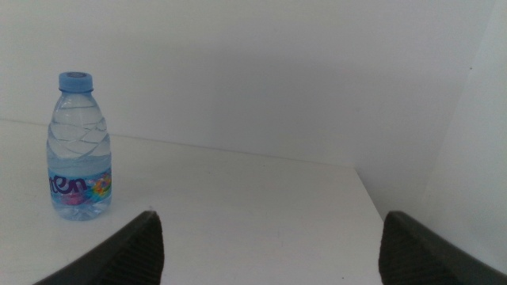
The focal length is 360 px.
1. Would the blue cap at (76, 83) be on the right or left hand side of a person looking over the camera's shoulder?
Left.
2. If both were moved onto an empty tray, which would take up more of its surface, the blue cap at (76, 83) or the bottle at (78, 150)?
The bottle.
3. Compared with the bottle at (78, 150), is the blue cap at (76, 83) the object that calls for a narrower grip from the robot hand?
Yes.
